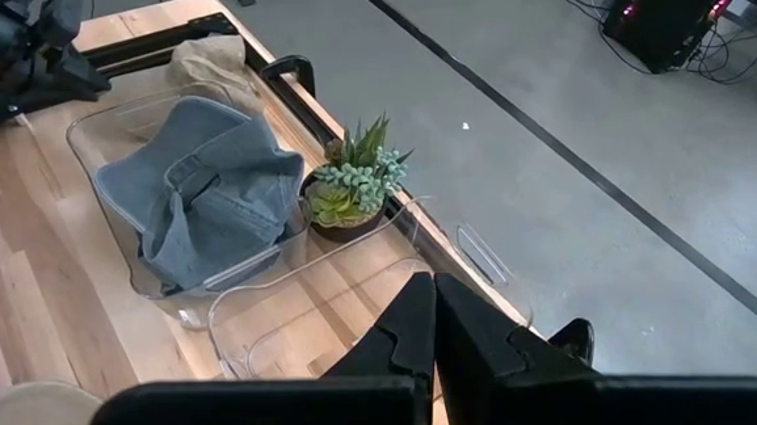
Input: 28 centimeters of clearance, enough for the grey cloth seen at [201, 190]? True or false?
Output: true
Input: How much distance lies between the plant seen at [361, 175] and the grey cloth seen at [201, 190], point to point? I need it in centimeters.
Output: 17.8 centimeters
